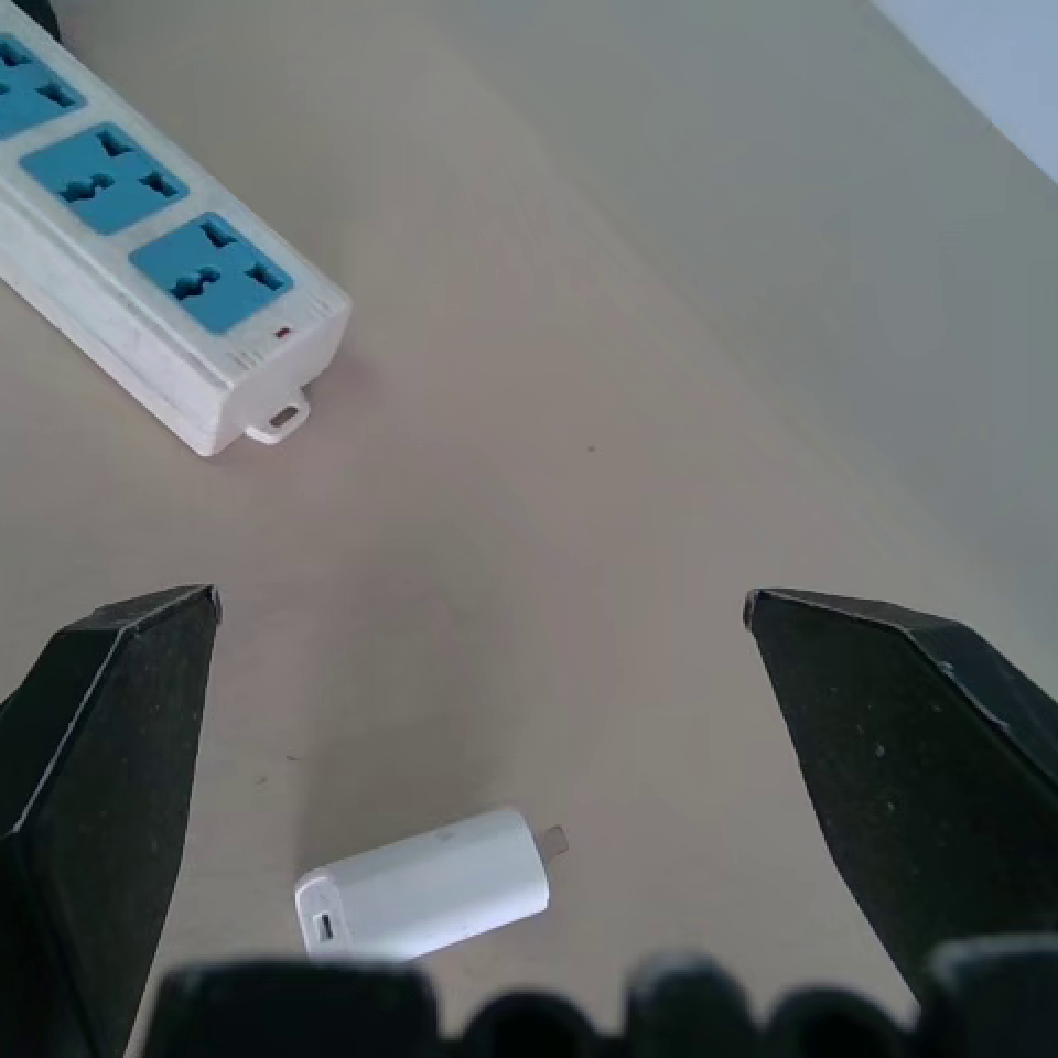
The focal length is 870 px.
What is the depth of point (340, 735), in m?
0.21
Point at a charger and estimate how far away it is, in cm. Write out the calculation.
Position in the image: (424, 884)
Opposite edges: (416, 837), (451, 943)
Apparent span = √((451 - 416)² + (943 - 837)²) = 112 px
True span ≈ 2.2 cm
Distance from the camera = focal length × true span / apparent span = 870 × 2.2 / 112 = 17.1 cm
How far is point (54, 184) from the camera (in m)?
0.20
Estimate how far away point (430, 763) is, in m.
0.21
